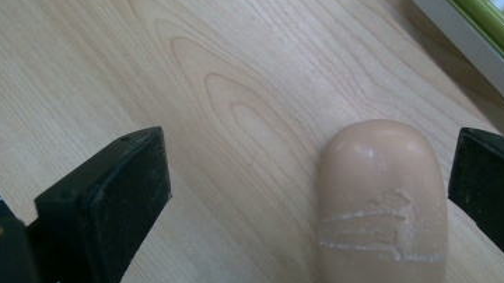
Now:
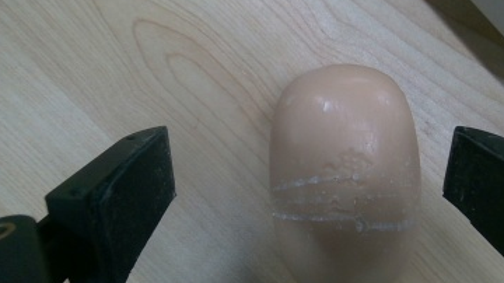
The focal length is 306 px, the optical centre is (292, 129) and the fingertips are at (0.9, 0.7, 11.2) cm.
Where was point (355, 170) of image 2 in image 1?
[394, 206]
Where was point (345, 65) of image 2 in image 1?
[381, 120]
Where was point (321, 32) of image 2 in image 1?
[361, 93]
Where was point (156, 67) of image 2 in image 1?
[221, 112]
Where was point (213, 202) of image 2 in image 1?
[260, 232]
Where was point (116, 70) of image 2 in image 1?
[187, 112]
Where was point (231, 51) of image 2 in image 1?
[286, 103]
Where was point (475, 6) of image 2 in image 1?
[485, 78]
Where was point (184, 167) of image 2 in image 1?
[237, 198]
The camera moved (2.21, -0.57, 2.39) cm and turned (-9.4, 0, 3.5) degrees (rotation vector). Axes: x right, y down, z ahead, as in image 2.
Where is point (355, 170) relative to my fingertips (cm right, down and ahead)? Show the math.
Match in image 1: (394, 206)
Lens distortion: small
Corrected for the turn = (394, 206) rotated by (9.4, 0, -3.5) degrees = (394, 148)
Shift in x = 394 - 355 = 39 px
Pixels from centre = 394 - 292 = 102 px
Depth = (focal length · move right - pixels from centre · move ahead) / shift = (306 · 2.21 - 102 · 2.39) / 39 = (676.26 - 243.78) / 39 = 432.48 / 39 = 11.1 cm
Right of the camera = (x - centre x) · depth / focal length = (355 - 292) · 11.1 / 306 = 2.3 cm
Down from the camera = (y - centre y) · depth / focal length = (170 - 129) · 11.1 / 306 = 1.5 cm
Offset = (right, down, depth) - fingertips = (2.3, 1.5, 11.1) - (0.9, 0.7, 11.2) = (1.4, 0.8, -0.1) cm
Would the fingertips close on that exact spot? yes
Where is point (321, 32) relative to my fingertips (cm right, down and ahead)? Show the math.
Match in image 1: (361, 93)
Lens distortion: small
Corrected for the turn = (361, 93) rotated by (9.4, 0, -3.5) degrees = (359, 36)
Shift in x = 359 - 321 = 38 px
Pixels from centre = 359 - 292 = 67 px
Depth = (focal length · move right - pixels from centre · move ahead) / shift = (306 · 2.21 - 67 · 2.39) / 38 = (676.26 - 160.13) / 38 = 516.13 / 38 = 13.6 cm
Right of the camera = (x - centre x) · depth / focal length = (321 - 292) · 13.6 / 306 = 1.3 cm
Down from the camera = (y - centre y) · depth / focal length = (32 - 129) · 13.6 / 306 = -4.3 cm
Offset = (right, down, depth) - fingertips = (1.3, -4.3, 13.6) - (0.9, 0.7, 11.2) = (0.4, -5.0, 2.4) cm
Would the fingertips close on that exact spot? no
